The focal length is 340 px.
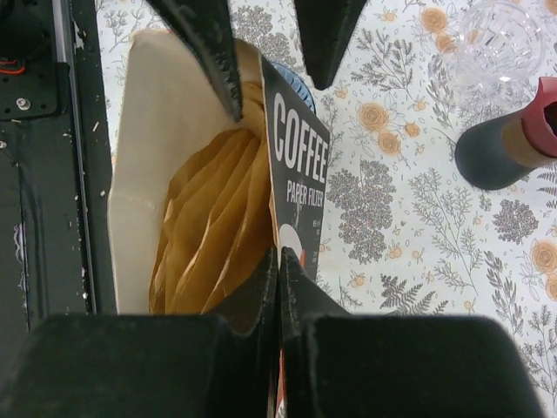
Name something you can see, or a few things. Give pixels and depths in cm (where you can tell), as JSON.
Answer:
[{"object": "clear glass", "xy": [500, 35]}, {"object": "filter box", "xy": [300, 173], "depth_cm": 17.6}, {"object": "brown paper filters", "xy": [218, 218], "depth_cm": 14.5}, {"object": "dark bottle", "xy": [500, 148], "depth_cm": 37.9}]

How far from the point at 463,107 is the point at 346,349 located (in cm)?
52.2

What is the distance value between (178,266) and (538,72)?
58.4cm

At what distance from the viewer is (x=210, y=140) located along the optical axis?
6.62 inches

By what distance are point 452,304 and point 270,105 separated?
392 millimetres

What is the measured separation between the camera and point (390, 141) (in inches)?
17.57

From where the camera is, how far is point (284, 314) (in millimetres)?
80

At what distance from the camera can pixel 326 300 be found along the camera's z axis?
0.087 metres

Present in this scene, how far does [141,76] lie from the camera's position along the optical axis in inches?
5.09

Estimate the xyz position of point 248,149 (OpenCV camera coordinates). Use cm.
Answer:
(-1.6, -3.0, 16.0)

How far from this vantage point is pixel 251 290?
0.309 feet

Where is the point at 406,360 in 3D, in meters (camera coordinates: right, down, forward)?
(0.011, 0.013, 0.030)

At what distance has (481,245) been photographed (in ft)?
1.421

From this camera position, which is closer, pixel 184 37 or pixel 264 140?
pixel 184 37

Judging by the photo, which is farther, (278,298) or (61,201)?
(61,201)

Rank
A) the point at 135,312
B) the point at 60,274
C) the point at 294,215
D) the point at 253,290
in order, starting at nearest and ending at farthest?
the point at 253,290 < the point at 135,312 < the point at 294,215 < the point at 60,274

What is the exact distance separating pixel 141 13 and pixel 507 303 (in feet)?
1.976

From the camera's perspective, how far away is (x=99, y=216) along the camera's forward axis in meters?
0.400
